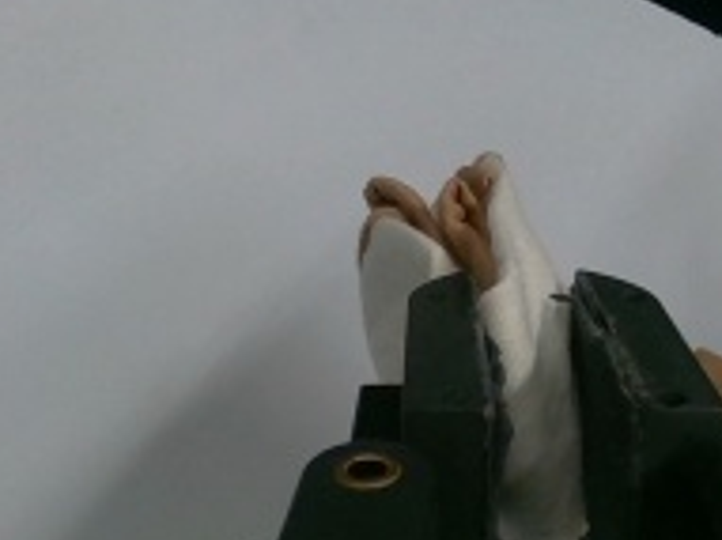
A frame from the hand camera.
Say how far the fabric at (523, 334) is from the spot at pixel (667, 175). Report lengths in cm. Approximately 24.5 cm.
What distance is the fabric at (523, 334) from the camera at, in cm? Approximately 9.9 cm.
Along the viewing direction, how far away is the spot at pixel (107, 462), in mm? Approximately 217 mm.
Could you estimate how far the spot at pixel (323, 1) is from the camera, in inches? Approximately 14.0 in.
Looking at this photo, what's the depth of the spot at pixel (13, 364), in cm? Approximately 23.2 cm.
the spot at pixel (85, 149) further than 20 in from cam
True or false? False.
